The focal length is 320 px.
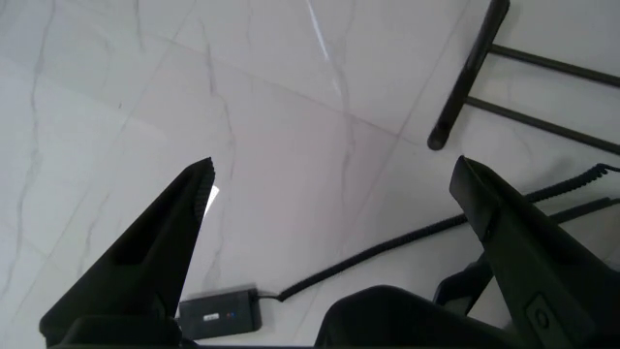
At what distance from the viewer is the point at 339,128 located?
0.81m

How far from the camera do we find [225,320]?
2.482ft

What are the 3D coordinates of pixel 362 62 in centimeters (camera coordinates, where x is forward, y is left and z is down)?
(82.6, -14.9, -30.7)

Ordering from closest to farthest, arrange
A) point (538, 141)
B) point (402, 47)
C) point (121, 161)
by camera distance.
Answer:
point (538, 141) < point (402, 47) < point (121, 161)

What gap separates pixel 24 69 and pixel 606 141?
5.713 feet

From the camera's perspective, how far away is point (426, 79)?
2.552 feet

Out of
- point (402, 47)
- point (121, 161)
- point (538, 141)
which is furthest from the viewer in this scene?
point (121, 161)

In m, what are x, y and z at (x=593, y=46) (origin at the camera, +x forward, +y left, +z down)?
(0.700, -0.648, -0.301)

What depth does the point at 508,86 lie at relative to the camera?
2.394 ft

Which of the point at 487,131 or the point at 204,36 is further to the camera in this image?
the point at 204,36

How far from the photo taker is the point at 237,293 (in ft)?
2.50

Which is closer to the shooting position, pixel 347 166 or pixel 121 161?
pixel 347 166

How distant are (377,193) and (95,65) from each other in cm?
100.6

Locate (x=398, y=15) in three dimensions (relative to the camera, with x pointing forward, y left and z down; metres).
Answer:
(0.825, -0.244, -0.432)

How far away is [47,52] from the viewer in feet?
3.62

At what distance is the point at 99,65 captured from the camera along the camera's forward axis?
1.03 metres

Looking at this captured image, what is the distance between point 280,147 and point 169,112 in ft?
1.22

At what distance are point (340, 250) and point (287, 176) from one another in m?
0.23

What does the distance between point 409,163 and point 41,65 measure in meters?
1.28

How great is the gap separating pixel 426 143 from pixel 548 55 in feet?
1.13

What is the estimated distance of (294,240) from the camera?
2.592 feet

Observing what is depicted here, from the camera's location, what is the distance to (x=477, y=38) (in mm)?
742
